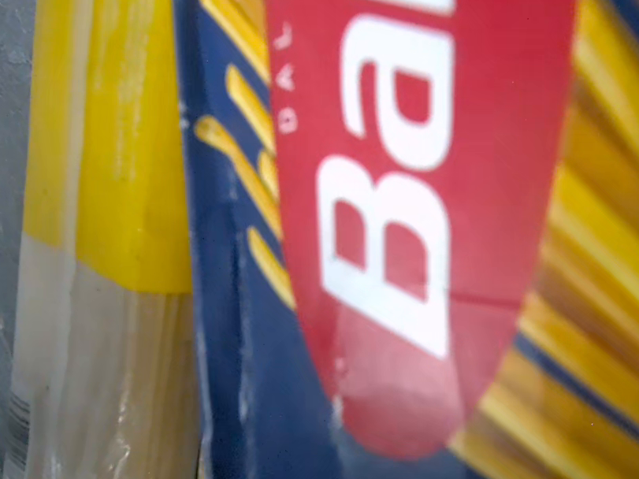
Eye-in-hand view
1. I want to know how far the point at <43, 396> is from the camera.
Roughly 0.183 m.
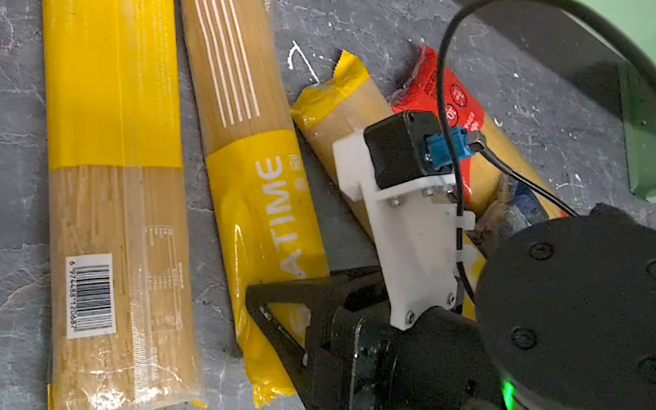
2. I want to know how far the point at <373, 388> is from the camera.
Roughly 0.240 m.
